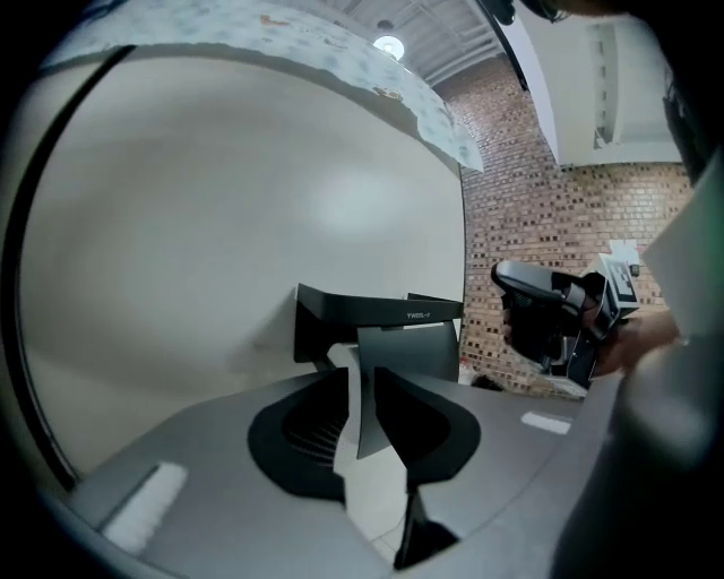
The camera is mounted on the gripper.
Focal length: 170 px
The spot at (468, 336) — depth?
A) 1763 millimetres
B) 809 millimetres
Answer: A) 1763 millimetres
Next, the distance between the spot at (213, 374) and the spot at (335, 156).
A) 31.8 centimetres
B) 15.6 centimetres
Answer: A) 31.8 centimetres
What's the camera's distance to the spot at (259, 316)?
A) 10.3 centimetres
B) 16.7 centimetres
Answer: B) 16.7 centimetres
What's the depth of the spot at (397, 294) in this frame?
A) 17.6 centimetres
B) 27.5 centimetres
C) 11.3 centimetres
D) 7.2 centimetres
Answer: B) 27.5 centimetres
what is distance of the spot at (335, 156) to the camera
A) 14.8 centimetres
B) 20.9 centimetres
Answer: B) 20.9 centimetres
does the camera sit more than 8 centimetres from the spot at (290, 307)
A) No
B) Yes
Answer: B) Yes
